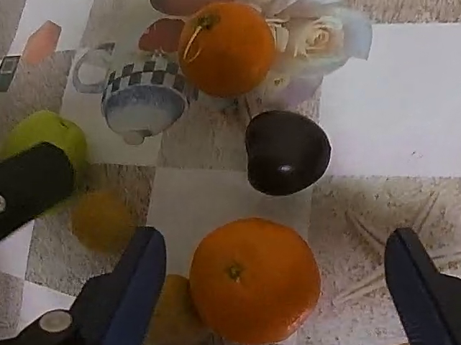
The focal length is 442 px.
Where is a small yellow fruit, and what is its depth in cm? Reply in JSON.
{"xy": [173, 309], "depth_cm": 13.1}
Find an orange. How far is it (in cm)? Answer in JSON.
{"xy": [254, 280], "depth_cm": 11.6}
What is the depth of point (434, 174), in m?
0.14
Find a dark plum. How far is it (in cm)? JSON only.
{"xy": [286, 163], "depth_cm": 14.0}
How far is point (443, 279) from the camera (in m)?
0.09
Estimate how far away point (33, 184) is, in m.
0.11
